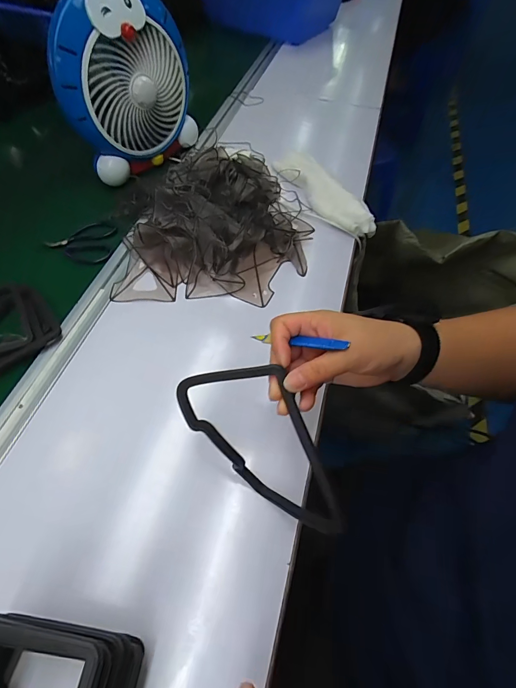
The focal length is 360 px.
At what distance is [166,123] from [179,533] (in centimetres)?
62.3

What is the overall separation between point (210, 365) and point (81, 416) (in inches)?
5.95

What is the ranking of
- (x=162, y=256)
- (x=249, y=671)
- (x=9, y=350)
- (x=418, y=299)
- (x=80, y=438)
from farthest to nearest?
(x=418, y=299)
(x=162, y=256)
(x=9, y=350)
(x=80, y=438)
(x=249, y=671)

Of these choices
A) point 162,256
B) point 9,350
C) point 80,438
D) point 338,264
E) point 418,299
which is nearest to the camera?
point 80,438

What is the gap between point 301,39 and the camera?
47.68 inches

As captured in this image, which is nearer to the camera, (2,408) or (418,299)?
(2,408)

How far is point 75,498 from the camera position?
34.0 centimetres

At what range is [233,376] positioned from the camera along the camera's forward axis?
323 millimetres

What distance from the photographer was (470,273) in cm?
92.9

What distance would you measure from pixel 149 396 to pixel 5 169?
25.70 inches

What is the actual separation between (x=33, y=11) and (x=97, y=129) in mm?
511

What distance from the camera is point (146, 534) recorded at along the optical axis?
33.3cm

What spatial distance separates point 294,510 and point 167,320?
0.267 m

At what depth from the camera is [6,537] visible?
312mm

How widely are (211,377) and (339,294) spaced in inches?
14.23

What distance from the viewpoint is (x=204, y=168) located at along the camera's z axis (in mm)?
550

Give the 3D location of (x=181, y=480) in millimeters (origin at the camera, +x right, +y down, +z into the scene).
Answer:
(-77, 135, 360)

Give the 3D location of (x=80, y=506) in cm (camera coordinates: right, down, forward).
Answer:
(-16.7, 15.2, 33.8)

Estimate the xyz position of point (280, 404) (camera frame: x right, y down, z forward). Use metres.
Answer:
(0.019, 0.053, 0.318)

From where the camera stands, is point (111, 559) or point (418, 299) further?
point (418, 299)

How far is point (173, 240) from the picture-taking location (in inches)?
19.68

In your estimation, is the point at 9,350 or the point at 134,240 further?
the point at 134,240

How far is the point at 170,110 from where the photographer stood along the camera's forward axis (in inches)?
23.39
